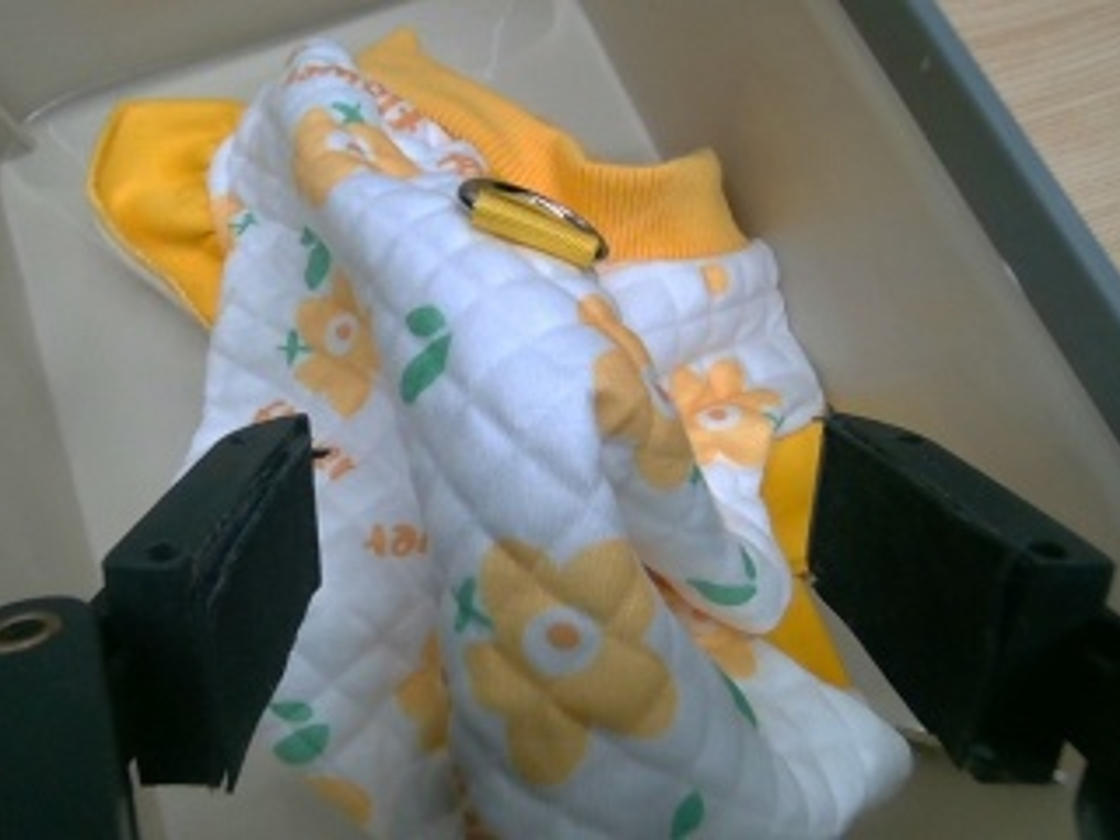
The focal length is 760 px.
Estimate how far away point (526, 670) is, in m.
0.093
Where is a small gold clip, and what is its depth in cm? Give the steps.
Pixel: (533, 218)
Edge pixels: (456, 191), (609, 252)
Size in the image = √((609 - 456)² + (252 - 191)²) = 165 px
Real size ≈ 2.6 cm
Depth = focal length × real size / size in the image = 760 × 2.6 / 165 = 12.0 cm
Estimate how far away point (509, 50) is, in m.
0.220
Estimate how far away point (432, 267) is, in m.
0.112
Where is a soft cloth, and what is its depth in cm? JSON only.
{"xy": [533, 526], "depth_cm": 9.3}
